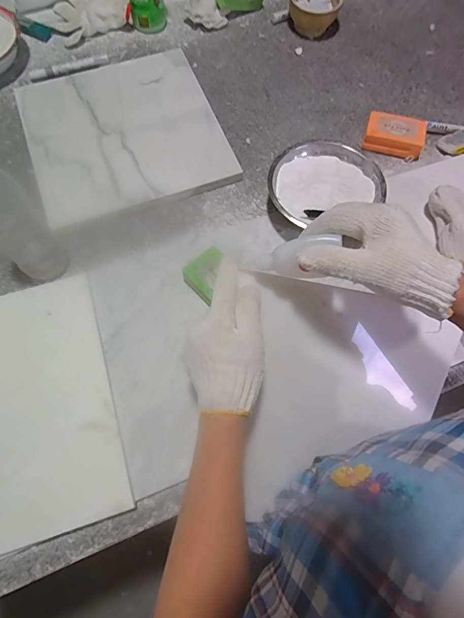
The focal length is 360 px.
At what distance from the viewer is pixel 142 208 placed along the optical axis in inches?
21.96

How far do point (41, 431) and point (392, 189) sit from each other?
1.920ft

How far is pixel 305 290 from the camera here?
38.4 cm

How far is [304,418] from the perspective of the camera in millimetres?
427

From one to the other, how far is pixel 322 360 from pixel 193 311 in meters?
0.185

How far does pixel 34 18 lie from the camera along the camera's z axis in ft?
2.259

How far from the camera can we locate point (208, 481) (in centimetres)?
30.4

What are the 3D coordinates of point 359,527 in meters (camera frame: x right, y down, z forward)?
(0.066, 0.114, 0.190)

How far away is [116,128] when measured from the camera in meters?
0.598

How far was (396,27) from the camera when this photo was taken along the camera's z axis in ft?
2.375

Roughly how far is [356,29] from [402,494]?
852 mm

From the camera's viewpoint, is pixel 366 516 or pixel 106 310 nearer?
pixel 366 516

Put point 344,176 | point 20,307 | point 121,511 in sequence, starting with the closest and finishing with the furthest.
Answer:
point 121,511, point 20,307, point 344,176

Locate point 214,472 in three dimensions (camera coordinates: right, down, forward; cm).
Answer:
(-1.4, 13.8, 30.7)

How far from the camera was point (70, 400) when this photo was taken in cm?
44.1

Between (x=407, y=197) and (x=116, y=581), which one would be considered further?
(x=116, y=581)

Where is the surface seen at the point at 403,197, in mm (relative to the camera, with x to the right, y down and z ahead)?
(261, -170, 553)

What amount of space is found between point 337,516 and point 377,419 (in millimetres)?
277

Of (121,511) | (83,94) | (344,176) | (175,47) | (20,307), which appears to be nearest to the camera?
(121,511)

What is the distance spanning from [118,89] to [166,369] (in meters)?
0.497

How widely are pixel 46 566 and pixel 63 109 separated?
25.56 inches

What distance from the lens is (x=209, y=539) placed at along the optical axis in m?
0.281

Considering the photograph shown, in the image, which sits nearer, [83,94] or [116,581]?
[83,94]
